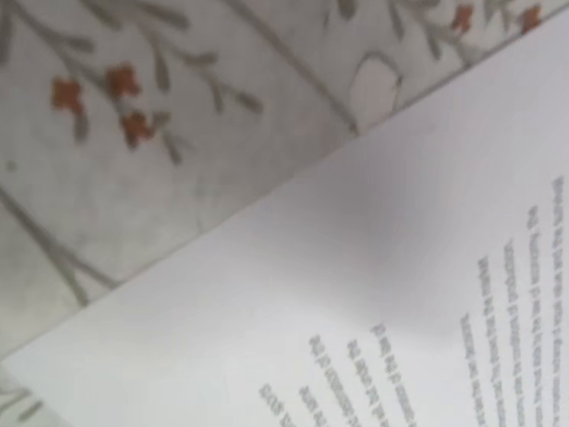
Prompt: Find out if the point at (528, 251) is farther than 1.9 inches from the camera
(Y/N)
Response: Y.

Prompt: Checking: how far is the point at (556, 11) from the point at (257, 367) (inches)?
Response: 3 inches.

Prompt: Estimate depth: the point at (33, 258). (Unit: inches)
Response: 3 inches.

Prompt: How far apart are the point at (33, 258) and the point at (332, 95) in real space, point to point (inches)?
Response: 2 inches.

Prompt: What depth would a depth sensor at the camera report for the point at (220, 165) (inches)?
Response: 3 inches.

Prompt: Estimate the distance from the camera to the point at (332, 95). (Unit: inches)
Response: 3 inches.

